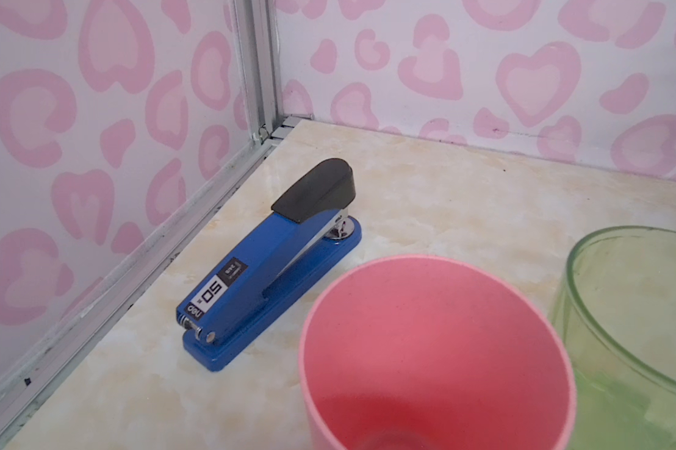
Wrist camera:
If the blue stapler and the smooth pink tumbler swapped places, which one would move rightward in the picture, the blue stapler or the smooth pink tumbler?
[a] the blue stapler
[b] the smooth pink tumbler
a
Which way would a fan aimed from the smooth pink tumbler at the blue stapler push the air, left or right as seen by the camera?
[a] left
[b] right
a
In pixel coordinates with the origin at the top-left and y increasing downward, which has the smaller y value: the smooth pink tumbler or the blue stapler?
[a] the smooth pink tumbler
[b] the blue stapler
b
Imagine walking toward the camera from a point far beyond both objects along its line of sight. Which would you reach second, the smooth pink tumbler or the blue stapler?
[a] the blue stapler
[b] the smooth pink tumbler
b
